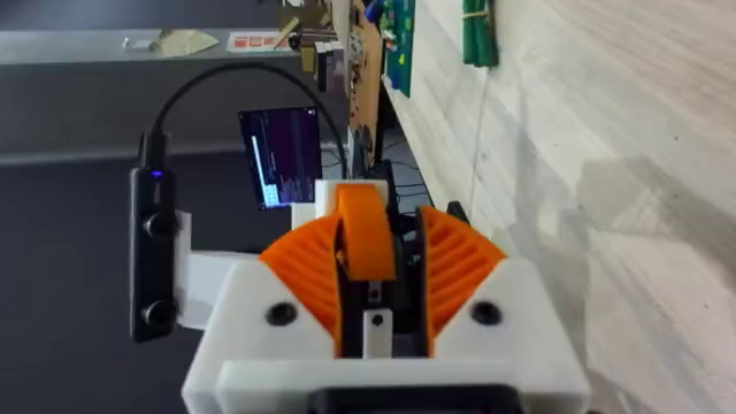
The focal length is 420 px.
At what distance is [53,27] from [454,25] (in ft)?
16.418

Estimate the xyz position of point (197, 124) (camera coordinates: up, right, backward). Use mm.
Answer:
(824, -1901, -4557)

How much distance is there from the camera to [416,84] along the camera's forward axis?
0.641 meters

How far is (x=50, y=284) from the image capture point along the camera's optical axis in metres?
3.030

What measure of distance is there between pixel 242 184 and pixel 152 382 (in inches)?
89.21

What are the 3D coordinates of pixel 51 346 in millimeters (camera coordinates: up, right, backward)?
(-943, -2074, -2709)

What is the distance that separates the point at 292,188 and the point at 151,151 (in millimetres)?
2594

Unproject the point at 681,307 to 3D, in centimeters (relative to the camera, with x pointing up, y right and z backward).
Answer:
(-5.5, 15.8, -21.6)

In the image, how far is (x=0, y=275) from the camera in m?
3.038

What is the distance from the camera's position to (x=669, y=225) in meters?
0.218

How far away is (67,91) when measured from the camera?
12.943ft

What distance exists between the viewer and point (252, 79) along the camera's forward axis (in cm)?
443.4

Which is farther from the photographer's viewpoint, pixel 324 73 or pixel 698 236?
pixel 324 73

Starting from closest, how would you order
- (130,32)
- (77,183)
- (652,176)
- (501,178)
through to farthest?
(652,176)
(501,178)
(77,183)
(130,32)

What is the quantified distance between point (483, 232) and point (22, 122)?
4.963m

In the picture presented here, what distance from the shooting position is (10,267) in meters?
3.097

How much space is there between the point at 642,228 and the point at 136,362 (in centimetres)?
314.0

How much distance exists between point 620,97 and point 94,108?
15.853 feet

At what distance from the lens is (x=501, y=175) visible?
1.301ft

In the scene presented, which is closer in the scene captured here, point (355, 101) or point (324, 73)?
point (355, 101)

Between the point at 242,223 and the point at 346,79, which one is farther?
the point at 242,223

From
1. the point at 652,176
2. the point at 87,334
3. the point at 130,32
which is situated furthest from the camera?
the point at 130,32

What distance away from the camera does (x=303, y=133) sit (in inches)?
102.64
